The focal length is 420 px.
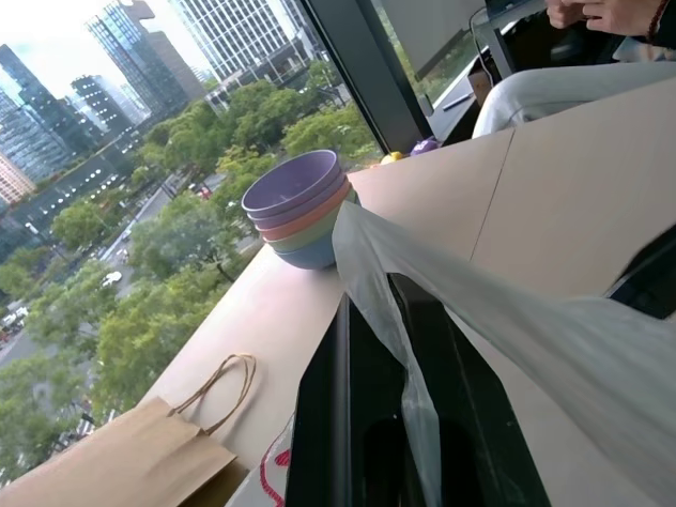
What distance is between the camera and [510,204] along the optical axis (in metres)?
0.41

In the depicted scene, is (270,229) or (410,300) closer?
(410,300)

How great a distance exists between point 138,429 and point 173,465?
0.272 ft

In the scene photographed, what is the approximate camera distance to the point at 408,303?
0.239 ft

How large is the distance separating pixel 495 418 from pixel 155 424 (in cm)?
42.8

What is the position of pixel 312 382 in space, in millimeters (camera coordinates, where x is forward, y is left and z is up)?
(65, 4, -20)

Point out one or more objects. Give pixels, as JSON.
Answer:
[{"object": "film", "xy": [508, 319]}, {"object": "seated person", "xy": [573, 73]}]

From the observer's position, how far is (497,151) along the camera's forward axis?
1.644ft

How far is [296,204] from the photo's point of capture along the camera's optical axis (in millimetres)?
477

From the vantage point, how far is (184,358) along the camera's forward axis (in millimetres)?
563

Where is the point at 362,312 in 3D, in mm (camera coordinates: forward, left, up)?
(74, -4, -10)

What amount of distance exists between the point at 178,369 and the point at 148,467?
0.655 ft

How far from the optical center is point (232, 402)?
41.2cm

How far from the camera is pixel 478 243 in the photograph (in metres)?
0.40

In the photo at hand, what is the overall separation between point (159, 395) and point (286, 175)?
327 millimetres

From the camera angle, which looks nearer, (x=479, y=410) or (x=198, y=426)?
(x=479, y=410)

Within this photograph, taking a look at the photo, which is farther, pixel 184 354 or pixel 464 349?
pixel 184 354

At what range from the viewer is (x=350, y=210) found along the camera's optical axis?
0.12 meters
